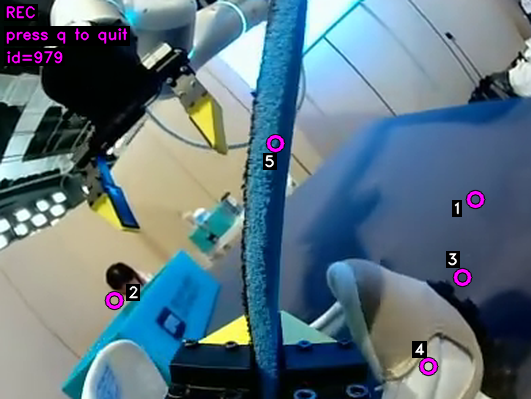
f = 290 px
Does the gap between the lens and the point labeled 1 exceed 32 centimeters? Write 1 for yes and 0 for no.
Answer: 0
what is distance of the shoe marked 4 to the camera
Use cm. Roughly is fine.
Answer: Around 7 centimeters.
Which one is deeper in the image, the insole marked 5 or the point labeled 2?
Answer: The point labeled 2.
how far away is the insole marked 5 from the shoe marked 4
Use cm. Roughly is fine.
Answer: Around 8 centimeters.
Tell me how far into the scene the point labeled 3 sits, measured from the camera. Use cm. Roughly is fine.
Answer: Around 18 centimeters.
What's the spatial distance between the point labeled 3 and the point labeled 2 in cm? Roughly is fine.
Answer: Around 253 centimeters.
